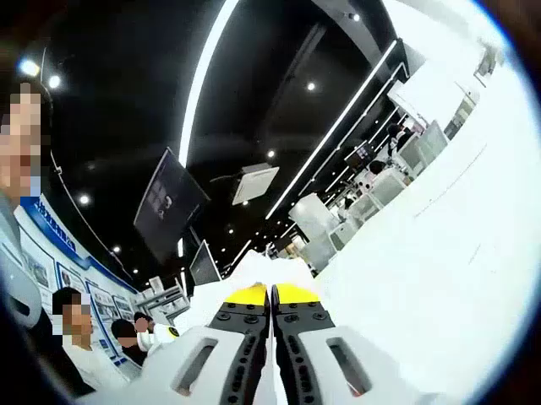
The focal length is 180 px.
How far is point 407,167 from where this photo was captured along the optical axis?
1.729m

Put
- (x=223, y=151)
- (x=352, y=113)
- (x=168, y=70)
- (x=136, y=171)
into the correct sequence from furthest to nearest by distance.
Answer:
1. (x=352, y=113)
2. (x=223, y=151)
3. (x=136, y=171)
4. (x=168, y=70)

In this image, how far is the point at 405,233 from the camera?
1.062ft

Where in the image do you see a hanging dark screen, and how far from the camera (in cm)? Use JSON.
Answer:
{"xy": [169, 207], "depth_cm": 77.8}

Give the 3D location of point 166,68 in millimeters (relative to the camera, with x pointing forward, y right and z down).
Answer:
(1367, -1247, -1626)

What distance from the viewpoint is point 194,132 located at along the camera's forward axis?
2.287 meters

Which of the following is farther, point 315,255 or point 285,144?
point 285,144

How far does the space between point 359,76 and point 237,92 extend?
2.957 meters

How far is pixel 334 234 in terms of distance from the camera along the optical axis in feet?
11.555

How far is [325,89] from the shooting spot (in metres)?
2.877

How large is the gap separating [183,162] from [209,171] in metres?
1.042

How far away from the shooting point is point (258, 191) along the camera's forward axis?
3.981m

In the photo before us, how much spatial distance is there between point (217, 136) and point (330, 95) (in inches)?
97.21

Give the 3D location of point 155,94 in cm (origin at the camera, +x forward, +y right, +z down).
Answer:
(155.9, -143.5, -137.7)

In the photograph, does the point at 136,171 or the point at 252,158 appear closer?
the point at 136,171

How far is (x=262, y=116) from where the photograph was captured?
277.0cm

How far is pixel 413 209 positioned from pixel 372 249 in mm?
176

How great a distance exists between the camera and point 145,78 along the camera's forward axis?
50.78 inches
